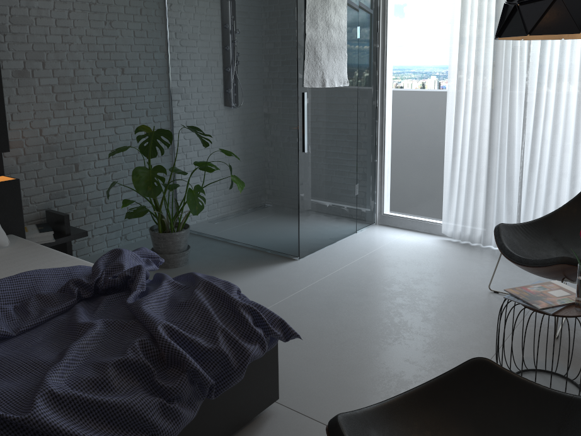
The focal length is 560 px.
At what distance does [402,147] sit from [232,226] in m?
1.66

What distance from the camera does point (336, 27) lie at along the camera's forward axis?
4208 millimetres

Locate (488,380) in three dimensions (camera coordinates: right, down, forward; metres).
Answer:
(0.67, 0.55, 1.95)

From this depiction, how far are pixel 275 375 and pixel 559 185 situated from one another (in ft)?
9.02

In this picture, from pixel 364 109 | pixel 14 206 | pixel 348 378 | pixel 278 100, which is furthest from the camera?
pixel 364 109

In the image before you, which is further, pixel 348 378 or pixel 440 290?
pixel 440 290

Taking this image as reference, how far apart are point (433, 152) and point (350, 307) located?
1.90m

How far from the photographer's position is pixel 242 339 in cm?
208

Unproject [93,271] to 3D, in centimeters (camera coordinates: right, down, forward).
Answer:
(-84, 23, 239)

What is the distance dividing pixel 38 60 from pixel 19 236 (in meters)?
1.24

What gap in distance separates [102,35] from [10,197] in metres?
1.46

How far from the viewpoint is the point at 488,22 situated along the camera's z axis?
4.11 m

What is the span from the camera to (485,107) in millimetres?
4290

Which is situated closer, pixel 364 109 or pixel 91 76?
pixel 91 76

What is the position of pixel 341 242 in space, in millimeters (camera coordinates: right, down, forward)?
(424, 205, 4691)

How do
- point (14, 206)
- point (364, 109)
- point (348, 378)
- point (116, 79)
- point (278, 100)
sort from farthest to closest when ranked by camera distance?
point (364, 109), point (116, 79), point (278, 100), point (14, 206), point (348, 378)

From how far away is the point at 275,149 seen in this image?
4.21 m

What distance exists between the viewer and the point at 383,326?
3.24 meters

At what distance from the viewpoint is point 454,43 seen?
4.31 metres

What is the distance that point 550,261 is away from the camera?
3002 millimetres

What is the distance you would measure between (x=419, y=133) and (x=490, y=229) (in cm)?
101

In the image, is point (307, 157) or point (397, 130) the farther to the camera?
point (397, 130)

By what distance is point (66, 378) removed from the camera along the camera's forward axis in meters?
1.73
